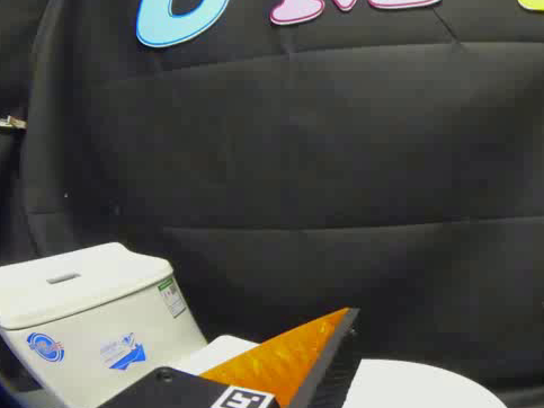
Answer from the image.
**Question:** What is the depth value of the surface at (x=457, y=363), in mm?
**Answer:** 714

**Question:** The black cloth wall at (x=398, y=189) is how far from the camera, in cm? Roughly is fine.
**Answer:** 67

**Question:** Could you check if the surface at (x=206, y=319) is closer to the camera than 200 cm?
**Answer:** yep

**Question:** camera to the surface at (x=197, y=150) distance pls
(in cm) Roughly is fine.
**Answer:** 82

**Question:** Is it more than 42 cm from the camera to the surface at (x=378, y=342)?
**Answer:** yep

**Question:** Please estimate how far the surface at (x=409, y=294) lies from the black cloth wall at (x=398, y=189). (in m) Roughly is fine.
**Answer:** 0.26

